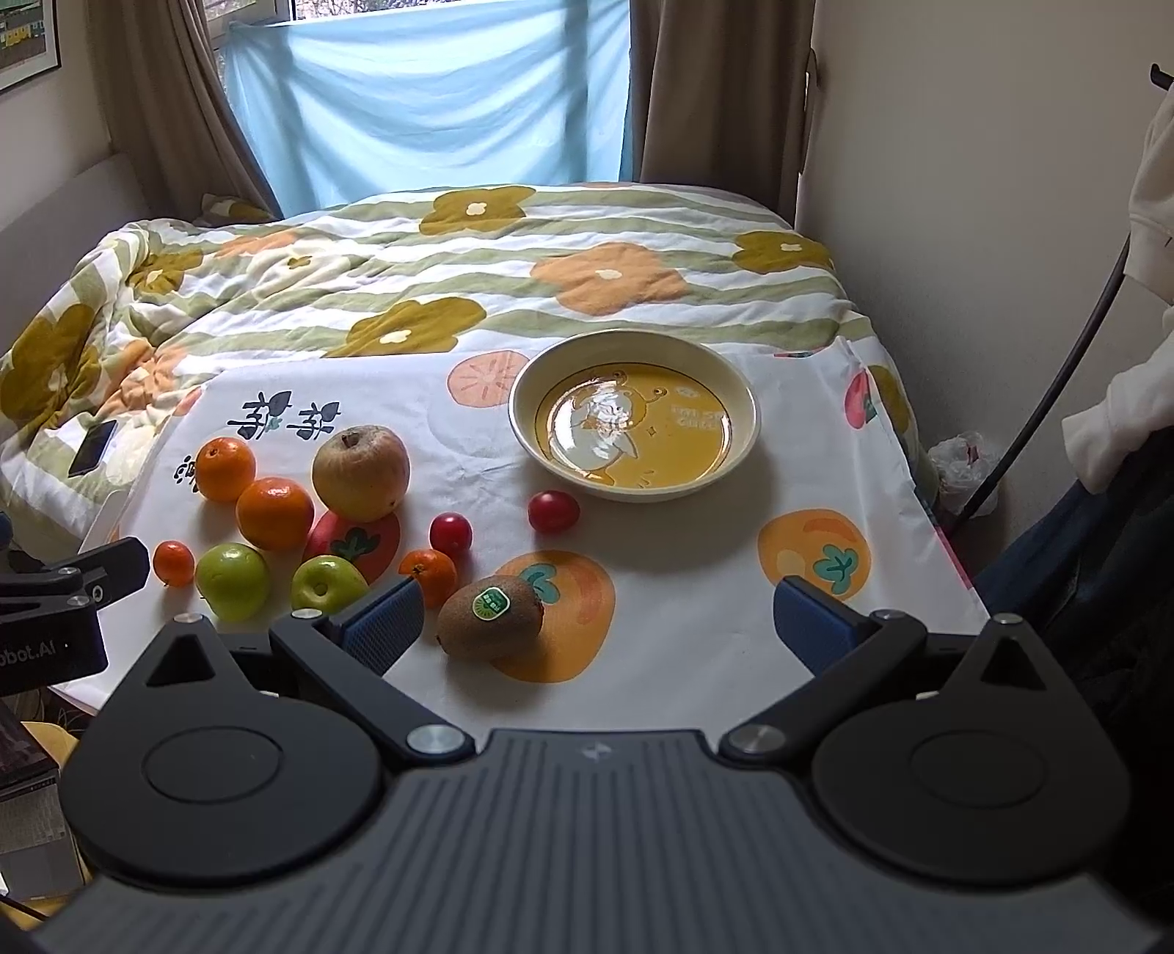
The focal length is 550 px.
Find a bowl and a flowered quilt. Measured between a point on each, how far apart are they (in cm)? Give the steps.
Bowl: at (629, 415), depth ≈ 46.0 cm
Flowered quilt: at (169, 303), depth ≈ 93.9 cm
Gap in the image plane ≈ 105.3 cm
Depth gap = 93.9 - 46.0 = 47.9 cm
Straight-line distance = √(gap in the image plane² + depth gap²) = √(105.3² + 47.9²) = 115.7 cm
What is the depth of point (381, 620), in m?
0.105
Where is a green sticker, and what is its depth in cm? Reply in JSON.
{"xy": [491, 604], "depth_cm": 30.3}
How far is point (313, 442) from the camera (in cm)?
44.4
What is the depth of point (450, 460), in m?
0.431
